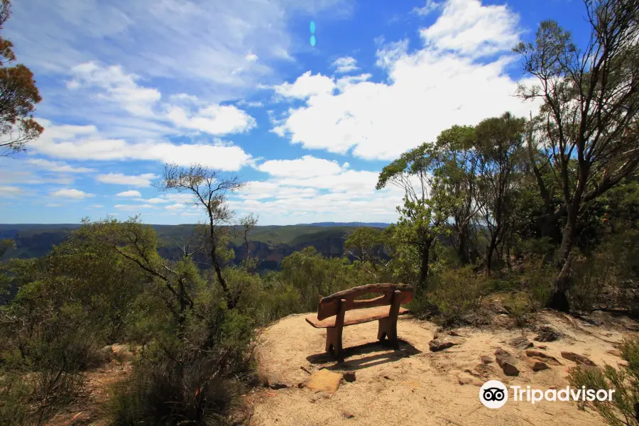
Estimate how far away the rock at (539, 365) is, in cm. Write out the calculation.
Edges: (526, 360), (549, 368)
True size ≈ 29.8 cm
Apparent size = √((549 - 526)² + (368 - 360)²) = 24 px
Focal length ≈ 300 px
Depth = focal length · true size / apparent size = 300 · 29.8 / 24 = 372.5 cm
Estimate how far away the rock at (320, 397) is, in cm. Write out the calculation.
Edges: (310, 401), (331, 394)
True size ≈ 27.4 cm
Apparent size = √((331 - 310)² + (401 - 394)²) = 22 px
Depth = focal length · true size / apparent size = 300 · 27.4 / 22 = 373.6 cm
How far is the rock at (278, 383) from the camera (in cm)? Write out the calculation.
Edges: (265, 376), (288, 387)
True size ≈ 33.4 cm
Apparent size = √((288 - 265)² + (387 - 376)²) = 25 px
Depth = focal length · true size / apparent size = 300 · 33.4 / 25 = 400.8 cm
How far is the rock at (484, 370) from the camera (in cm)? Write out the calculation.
Edges: (474, 369), (494, 369)
True size ≈ 26.4 cm
Apparent size = 494 - 474 = 20 px
Depth = focal length · true size / apparent size = 300 · 26.4 / 20 = 396.0 cm
